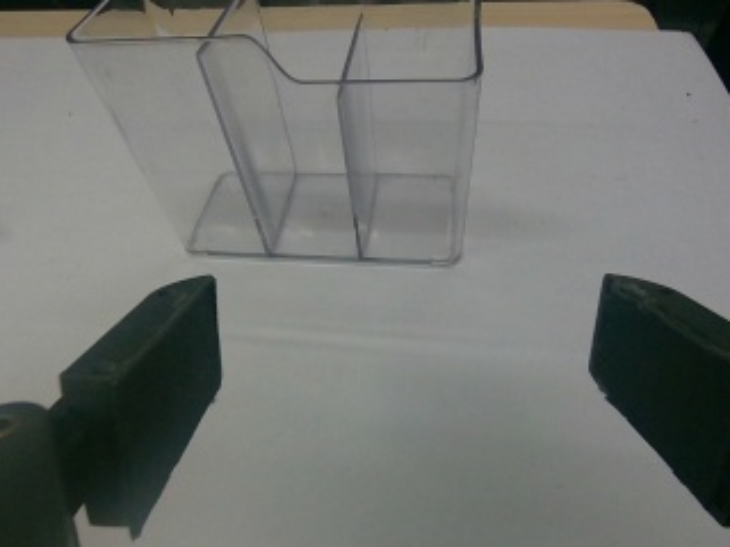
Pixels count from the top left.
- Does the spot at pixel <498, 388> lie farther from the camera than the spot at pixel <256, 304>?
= No
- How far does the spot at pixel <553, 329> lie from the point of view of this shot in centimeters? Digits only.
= 19.4
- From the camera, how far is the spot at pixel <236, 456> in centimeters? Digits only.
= 17.0
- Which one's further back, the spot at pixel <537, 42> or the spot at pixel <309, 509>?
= spot at pixel <537, 42>
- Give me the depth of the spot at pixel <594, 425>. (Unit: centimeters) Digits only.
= 16.9
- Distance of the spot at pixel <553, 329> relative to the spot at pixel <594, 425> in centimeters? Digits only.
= 3.9
